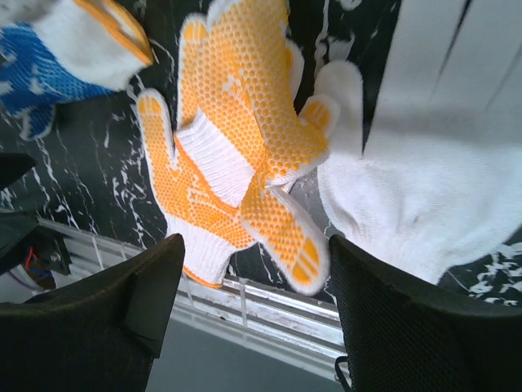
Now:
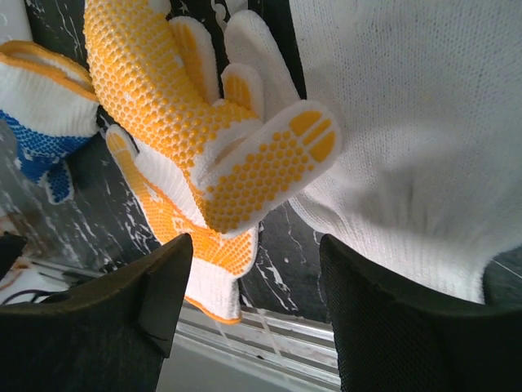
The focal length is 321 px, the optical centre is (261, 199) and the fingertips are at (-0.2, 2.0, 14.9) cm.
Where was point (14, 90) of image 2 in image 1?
[68, 28]
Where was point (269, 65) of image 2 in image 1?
[350, 106]
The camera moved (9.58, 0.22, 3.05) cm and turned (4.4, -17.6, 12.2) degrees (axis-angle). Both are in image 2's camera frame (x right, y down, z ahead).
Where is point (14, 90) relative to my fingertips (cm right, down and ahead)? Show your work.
Same point in image 1: (68, 28)
Lens distortion: small
With the camera's turn undone = (68, 28) rotated by (-4.4, 17.6, -12.2) degrees = (164, 105)
Disparity in x = 164 - 14 = 150 px
Pixels from centre = 164 - 261 = -97 px
Depth = (focal length * move right - pixels from centre * move ahead) / disparity = (321 * 9.58 - (-97) * 3.05) / 150 = (3075.18 - (-295.85)) / 150 = 3371.03 / 150 = 22.5 cm
Right of the camera ~ -17.6 cm
Down from the camera ~ -7.8 cm
From the fingertips = (right, down, depth) - fingertips = (-17.6, -7.8, 22.5) - (-0.2, 2.0, 14.9) = (-17.4, -9.8, 7.6) cm
Between the fingers? no
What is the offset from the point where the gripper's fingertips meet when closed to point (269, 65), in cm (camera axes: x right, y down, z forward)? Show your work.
Same point in image 1: (350, 106)
Lens distortion: small
With the camera's turn undone = (350, 106) rotated by (-4.4, 17.6, -12.2) degrees = (442, 92)
Disparity in x = 442 - 269 = 173 px
Pixels from centre = 442 - 261 = 181 px
Depth = (focal length * move right - pixels from centre * move ahead) / disparity = (321 * 9.58 - 181 * 3.05) / 173 = (3075.18 - 552.05) / 173 = 2523.13 / 173 = 14.6 cm
Right of the camera = (x - centre x) * depth / focal length = (269 - 261) * 14.6 / 321 = 0.4 cm
Down from the camera = (y - centre y) * depth / focal length = (65 - 199) * 14.6 / 321 = -6.1 cm
From the fingertips = (right, down, depth) - fingertips = (0.4, -6.1, 14.6) - (-0.2, 2.0, 14.9) = (0.6, -8.1, -0.3) cm
Between the fingers? no
